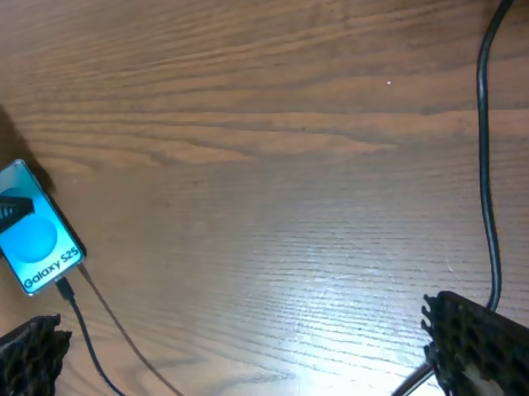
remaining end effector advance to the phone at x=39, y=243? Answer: Roughly 26.5 centimetres.
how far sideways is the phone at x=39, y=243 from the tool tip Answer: 20.5 centimetres left.
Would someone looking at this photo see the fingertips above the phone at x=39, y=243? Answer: No.
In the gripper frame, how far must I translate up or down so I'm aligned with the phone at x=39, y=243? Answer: 13.4 centimetres down.
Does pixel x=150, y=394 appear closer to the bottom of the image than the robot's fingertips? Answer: Yes.
